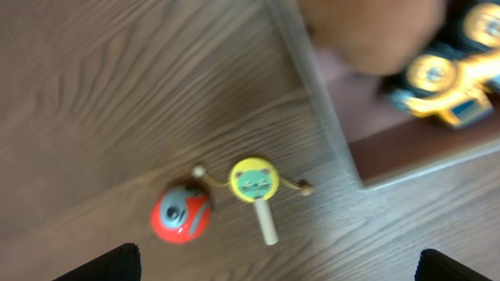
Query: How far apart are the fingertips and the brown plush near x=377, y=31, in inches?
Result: About 5.8 inches straight-line.
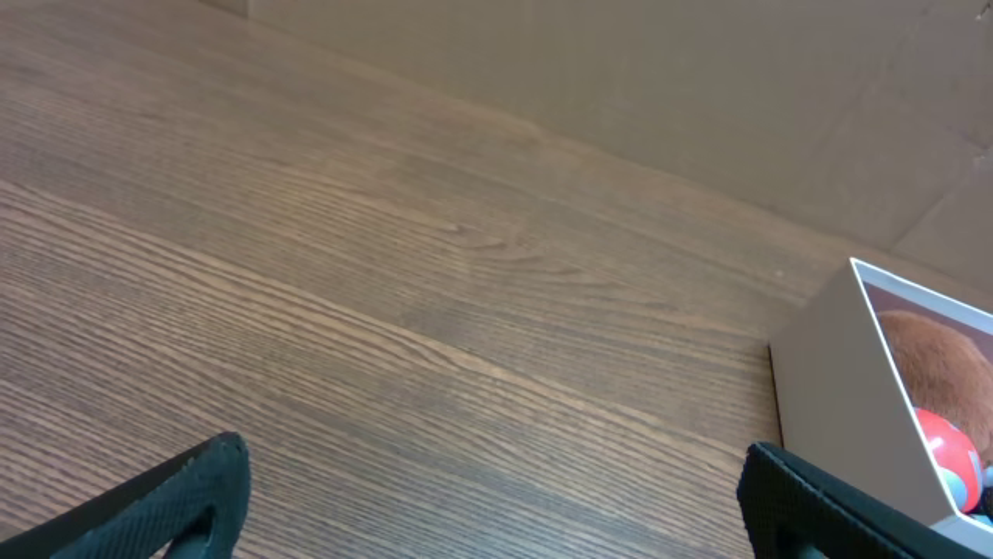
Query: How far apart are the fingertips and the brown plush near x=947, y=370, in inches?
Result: About 12.7 inches straight-line.
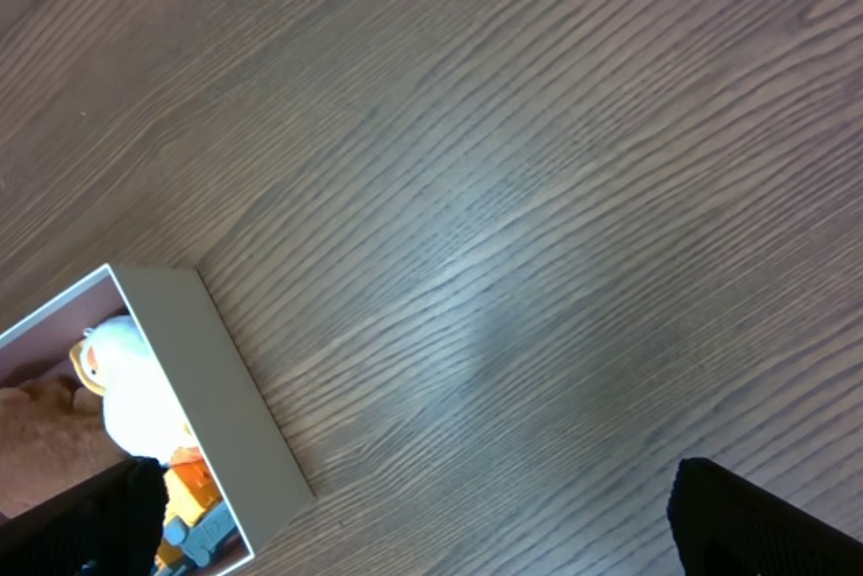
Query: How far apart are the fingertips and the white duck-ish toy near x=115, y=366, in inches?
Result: About 12.1 inches straight-line.
